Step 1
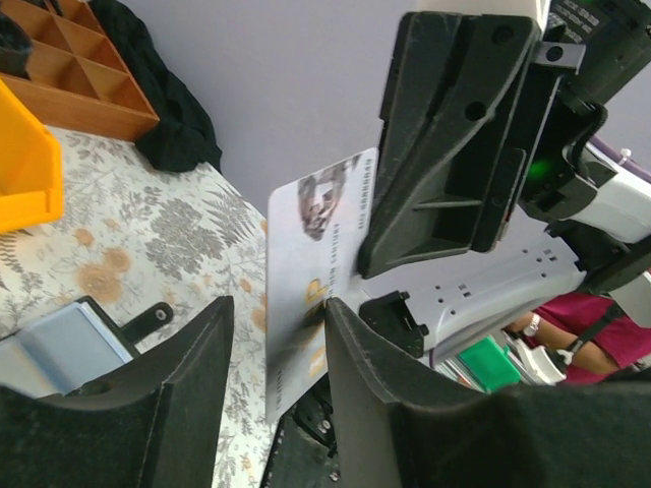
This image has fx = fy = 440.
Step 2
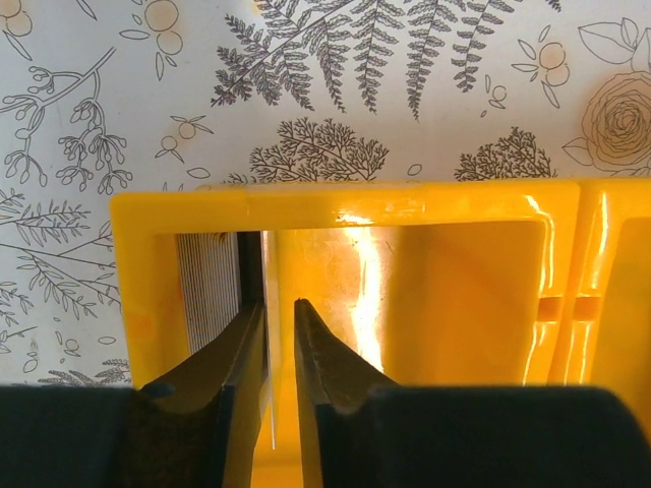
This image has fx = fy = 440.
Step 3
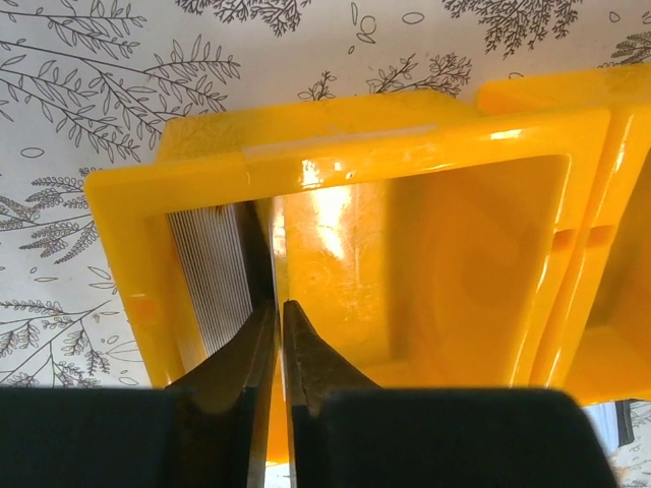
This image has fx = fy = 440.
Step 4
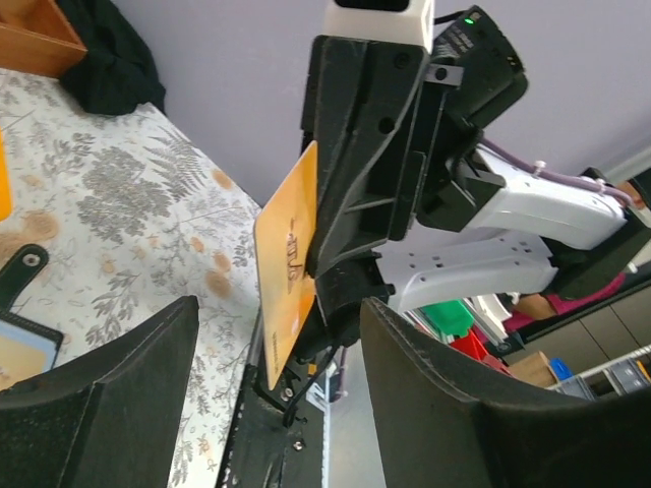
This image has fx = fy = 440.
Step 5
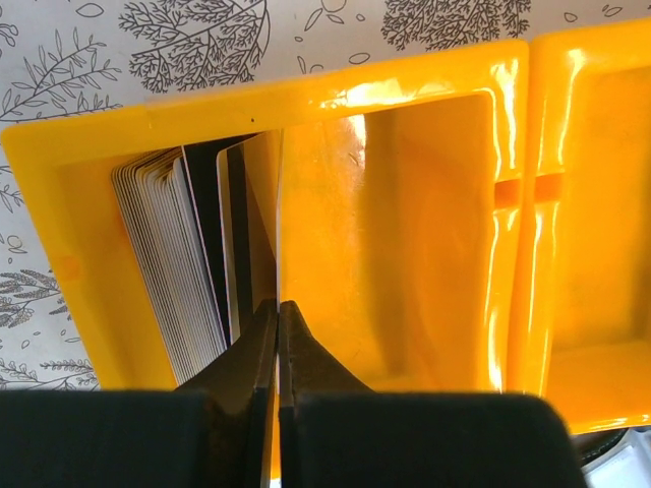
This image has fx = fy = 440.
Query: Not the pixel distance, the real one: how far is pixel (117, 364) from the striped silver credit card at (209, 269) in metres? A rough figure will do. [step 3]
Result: About 0.11 metres apart.
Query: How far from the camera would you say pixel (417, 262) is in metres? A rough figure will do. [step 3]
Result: Looks like 0.21 metres.
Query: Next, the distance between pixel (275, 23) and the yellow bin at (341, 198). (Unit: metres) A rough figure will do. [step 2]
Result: I get 0.10 metres.
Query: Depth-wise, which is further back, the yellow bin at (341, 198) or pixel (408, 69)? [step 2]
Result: The farther one is pixel (408, 69).
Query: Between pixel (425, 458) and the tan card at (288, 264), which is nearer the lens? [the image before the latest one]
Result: It looks like pixel (425, 458) is nearer.
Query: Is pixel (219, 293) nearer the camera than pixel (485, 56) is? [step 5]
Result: nope
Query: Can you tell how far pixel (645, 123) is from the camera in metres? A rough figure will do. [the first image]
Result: It's 0.70 metres away.
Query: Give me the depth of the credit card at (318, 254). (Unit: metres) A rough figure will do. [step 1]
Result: The depth is 0.13 metres.
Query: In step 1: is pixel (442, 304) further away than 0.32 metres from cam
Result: yep
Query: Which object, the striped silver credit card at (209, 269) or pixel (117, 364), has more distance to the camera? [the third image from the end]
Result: I'd go with pixel (117, 364).
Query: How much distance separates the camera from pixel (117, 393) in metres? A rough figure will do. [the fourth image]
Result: Its depth is about 0.08 metres.
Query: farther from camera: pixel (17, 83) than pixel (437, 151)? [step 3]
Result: yep
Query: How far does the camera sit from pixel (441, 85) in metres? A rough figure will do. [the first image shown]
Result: 0.19 metres.
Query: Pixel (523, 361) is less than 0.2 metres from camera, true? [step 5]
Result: yep
